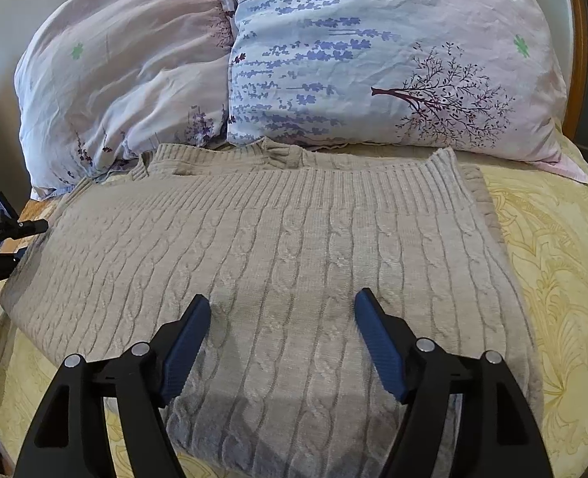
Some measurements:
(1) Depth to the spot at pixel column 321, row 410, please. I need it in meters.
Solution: 0.084 m
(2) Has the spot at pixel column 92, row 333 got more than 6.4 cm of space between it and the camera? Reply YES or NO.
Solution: YES
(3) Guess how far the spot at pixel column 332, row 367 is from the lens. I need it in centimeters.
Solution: 9.6 cm
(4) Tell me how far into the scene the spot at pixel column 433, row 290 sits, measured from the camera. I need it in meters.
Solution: 0.109 m
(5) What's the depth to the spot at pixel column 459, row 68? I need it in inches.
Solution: 5.8 in
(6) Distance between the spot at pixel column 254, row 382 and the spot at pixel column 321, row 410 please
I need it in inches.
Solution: 1.2 in
